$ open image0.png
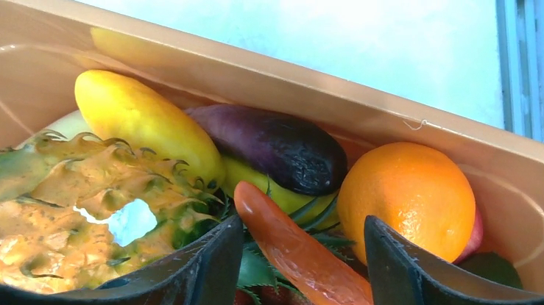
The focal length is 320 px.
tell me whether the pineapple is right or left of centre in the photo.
left
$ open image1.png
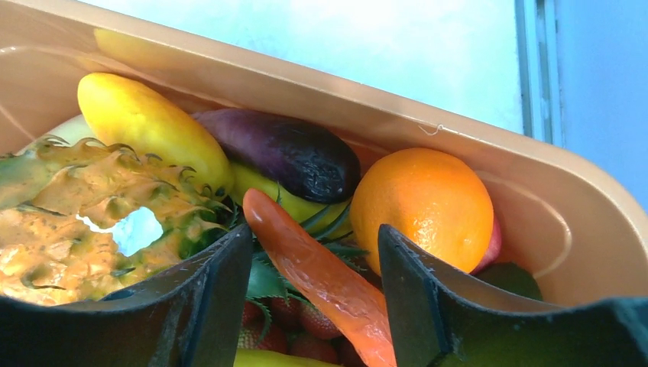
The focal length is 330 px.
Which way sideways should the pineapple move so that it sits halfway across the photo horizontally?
right
